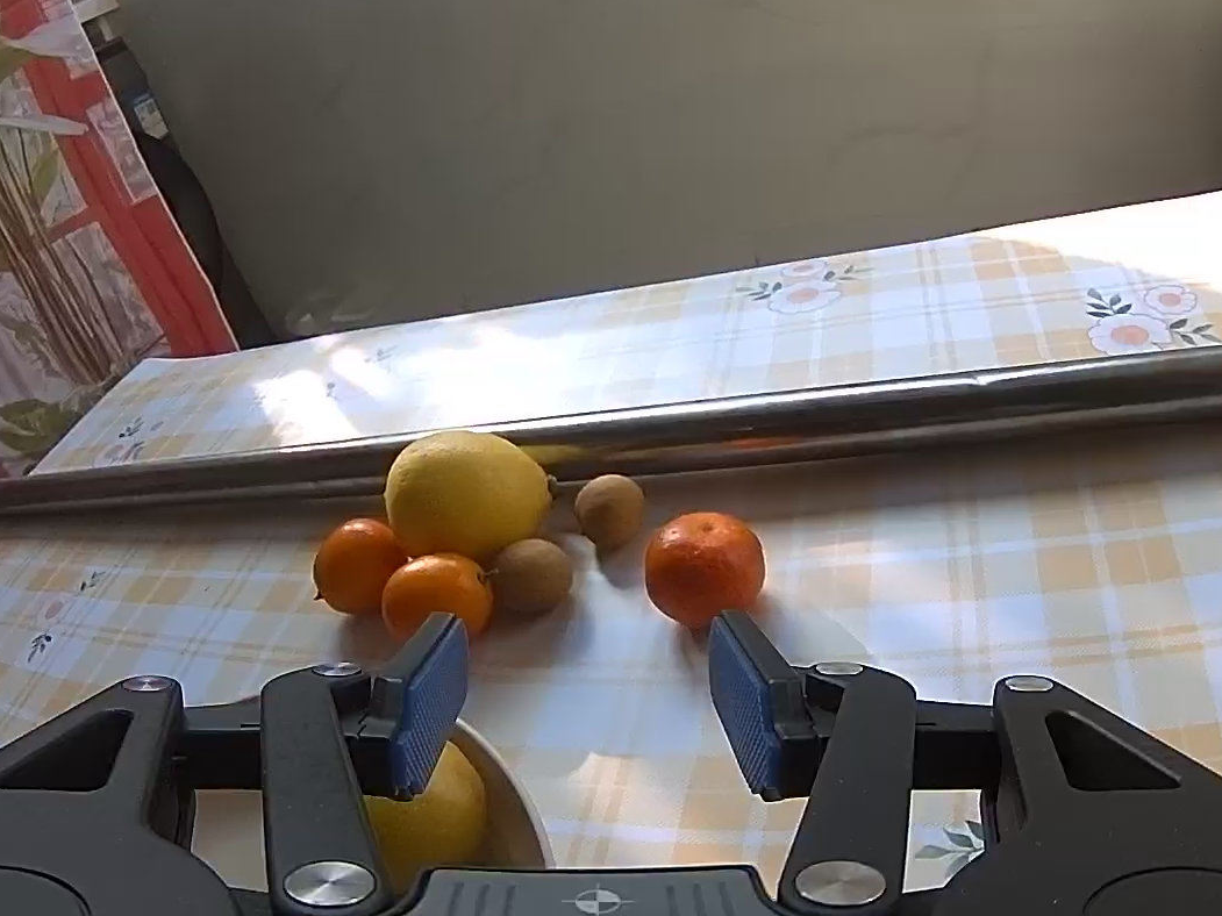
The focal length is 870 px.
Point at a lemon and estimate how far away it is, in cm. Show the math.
Position in the image: (462, 493)
Opposite edges: (385, 488), (549, 502)
Apparent size = √((549 − 385)² + (502 − 488)²) = 165 px
Actual size ≈ 6.2 cm
Depth = focal length × actual size ÷ apparent size = 870 × 6.2 ÷ 165 = 32.7 cm
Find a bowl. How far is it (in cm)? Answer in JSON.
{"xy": [229, 817], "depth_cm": 24.3}
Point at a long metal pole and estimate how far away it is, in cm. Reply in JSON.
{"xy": [720, 439], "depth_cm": 33.2}
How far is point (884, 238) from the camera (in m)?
1.417
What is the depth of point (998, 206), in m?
1.316
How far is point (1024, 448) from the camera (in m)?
0.295
